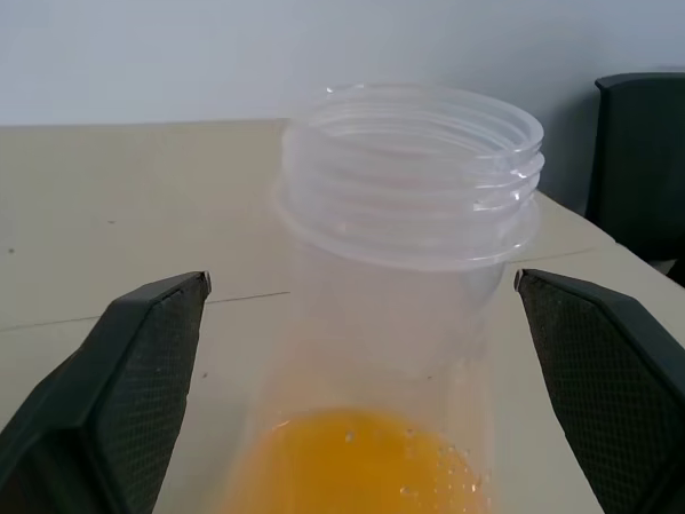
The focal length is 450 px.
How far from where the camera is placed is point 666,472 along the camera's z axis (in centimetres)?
5.9

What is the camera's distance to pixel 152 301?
73mm

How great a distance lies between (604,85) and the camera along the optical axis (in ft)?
2.596

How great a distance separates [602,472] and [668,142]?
0.924 metres

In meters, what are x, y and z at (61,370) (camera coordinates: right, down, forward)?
(-0.038, 0.015, 0.060)

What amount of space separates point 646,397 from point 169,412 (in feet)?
0.241

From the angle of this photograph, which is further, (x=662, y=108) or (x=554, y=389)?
(x=662, y=108)

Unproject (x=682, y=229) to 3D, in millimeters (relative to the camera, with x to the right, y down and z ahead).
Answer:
(622, -50, 820)

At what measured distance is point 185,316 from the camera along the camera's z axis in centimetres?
8.7

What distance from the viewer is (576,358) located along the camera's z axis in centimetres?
7.7

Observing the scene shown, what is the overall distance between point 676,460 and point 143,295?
0.269 ft

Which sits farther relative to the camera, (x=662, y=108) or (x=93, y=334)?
(x=662, y=108)

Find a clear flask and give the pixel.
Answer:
[414,179]

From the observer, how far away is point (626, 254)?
14.18 inches

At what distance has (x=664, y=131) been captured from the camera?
2.572 feet

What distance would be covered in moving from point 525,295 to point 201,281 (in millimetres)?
71

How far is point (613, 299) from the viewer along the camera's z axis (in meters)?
0.074

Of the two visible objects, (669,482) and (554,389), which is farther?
(554,389)
